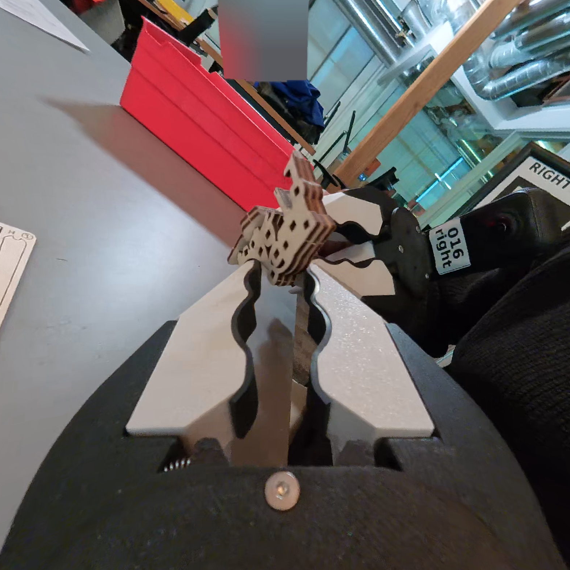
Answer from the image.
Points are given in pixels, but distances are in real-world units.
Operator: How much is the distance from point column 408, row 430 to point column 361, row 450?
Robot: 0.012 metres
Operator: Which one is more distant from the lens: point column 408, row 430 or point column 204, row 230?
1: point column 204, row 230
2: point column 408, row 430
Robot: 1
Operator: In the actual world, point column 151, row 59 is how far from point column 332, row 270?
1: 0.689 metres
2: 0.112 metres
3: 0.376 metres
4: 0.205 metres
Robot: 3
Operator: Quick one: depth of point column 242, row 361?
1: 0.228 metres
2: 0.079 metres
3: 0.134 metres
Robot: 2
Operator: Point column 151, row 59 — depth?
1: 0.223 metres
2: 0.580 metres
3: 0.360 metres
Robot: 3
